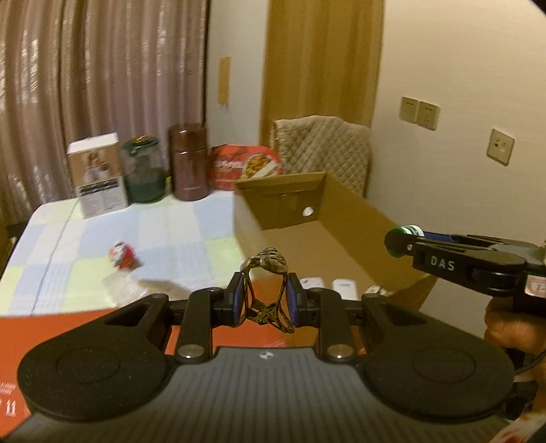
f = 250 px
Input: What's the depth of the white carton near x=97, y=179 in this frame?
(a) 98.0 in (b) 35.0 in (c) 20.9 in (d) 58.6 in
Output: c
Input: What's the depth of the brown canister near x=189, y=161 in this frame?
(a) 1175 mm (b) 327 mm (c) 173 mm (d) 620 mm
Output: d
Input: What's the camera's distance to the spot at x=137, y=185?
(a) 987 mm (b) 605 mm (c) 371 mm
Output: b
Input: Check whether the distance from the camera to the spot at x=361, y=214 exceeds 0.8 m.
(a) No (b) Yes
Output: a
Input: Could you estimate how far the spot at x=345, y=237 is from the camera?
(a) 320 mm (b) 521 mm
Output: b
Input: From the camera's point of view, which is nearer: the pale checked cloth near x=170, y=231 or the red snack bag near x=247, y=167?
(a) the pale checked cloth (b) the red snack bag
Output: a
